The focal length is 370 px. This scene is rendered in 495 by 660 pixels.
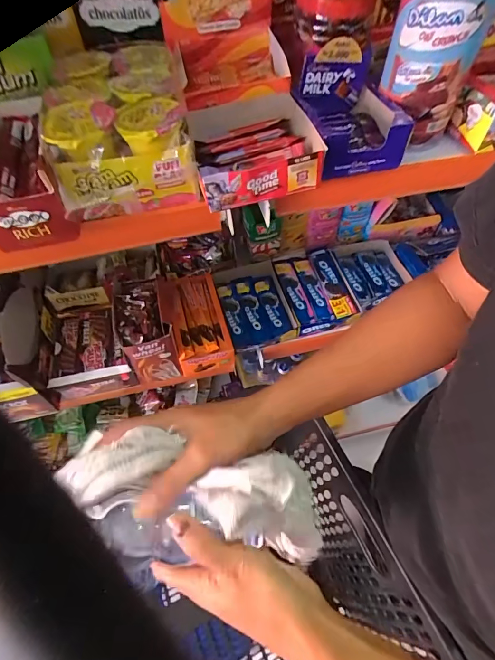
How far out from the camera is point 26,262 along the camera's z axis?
0.423m

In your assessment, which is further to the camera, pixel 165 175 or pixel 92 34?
pixel 92 34

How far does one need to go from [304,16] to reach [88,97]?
12.08 inches

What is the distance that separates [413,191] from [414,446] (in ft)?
1.115

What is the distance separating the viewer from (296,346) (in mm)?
794

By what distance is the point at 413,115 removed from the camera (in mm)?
449

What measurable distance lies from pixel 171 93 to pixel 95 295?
1.512 ft

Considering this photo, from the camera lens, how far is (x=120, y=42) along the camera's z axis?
460mm

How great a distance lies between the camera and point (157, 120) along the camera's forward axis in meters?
0.367

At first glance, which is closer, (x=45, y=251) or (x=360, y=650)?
(x=360, y=650)

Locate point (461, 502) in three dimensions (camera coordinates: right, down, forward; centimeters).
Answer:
(13.5, 10.9, 23.4)

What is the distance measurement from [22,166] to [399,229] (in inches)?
30.77

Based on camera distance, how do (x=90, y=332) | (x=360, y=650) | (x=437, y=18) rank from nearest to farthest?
1. (x=360, y=650)
2. (x=437, y=18)
3. (x=90, y=332)

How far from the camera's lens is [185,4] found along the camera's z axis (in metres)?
0.452

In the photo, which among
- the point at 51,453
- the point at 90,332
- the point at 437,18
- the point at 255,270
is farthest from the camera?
the point at 51,453

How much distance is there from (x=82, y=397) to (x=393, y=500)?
0.573 meters

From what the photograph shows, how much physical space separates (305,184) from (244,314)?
16.09 inches

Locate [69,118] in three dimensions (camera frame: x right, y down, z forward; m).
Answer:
(-0.179, -0.212, 0.372)

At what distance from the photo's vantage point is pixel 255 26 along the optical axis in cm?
50.8

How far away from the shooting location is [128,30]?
466mm

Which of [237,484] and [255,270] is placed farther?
[255,270]

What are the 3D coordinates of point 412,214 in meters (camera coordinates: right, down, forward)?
(0.403, -0.282, 0.906)

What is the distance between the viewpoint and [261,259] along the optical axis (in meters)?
0.874
